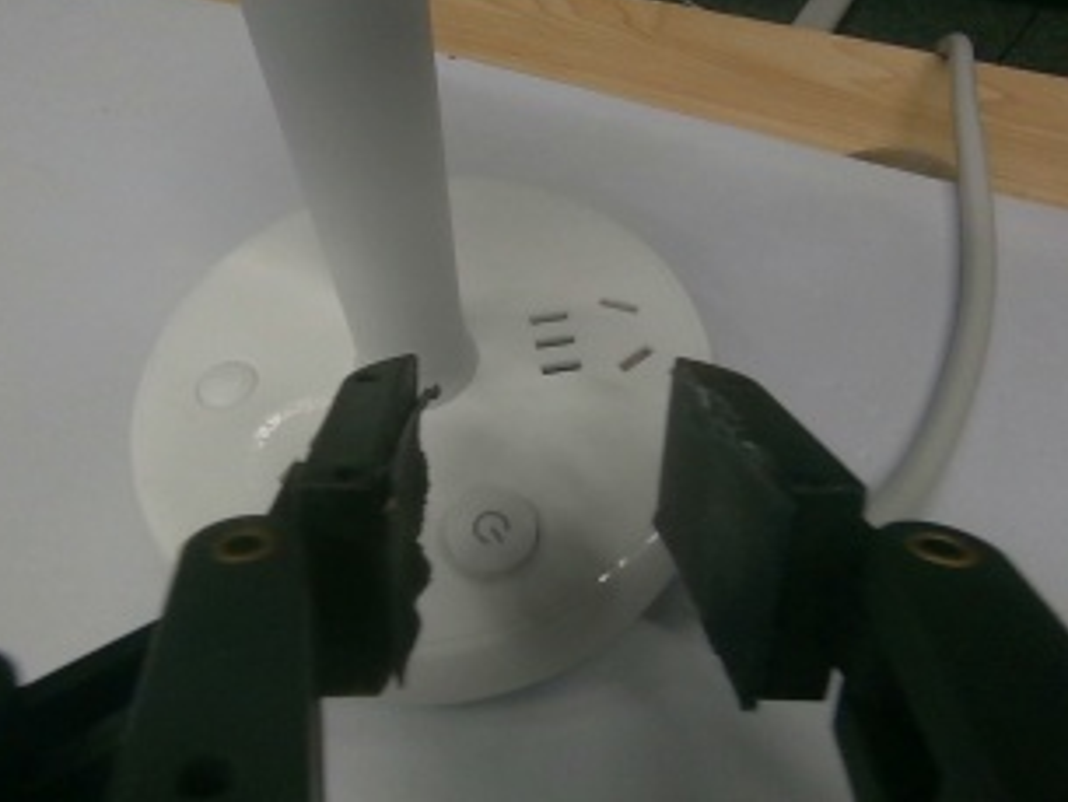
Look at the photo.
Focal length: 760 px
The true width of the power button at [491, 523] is 1.6 cm.
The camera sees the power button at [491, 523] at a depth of 12.8 cm.
